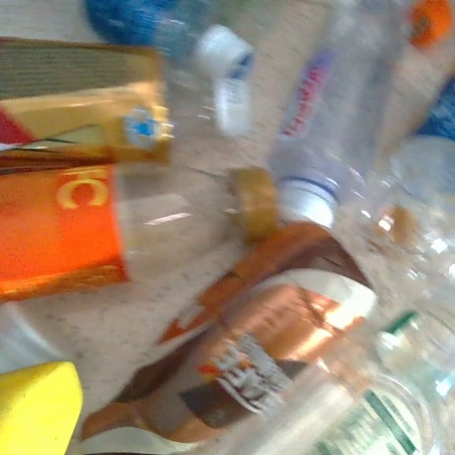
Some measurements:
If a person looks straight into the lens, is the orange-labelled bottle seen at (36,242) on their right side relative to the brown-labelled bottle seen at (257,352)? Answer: Yes.
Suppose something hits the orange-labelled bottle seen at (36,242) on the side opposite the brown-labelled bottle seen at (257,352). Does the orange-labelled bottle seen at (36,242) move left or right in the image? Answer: Right.
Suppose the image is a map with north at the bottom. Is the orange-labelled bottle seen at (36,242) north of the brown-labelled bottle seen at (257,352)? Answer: No.
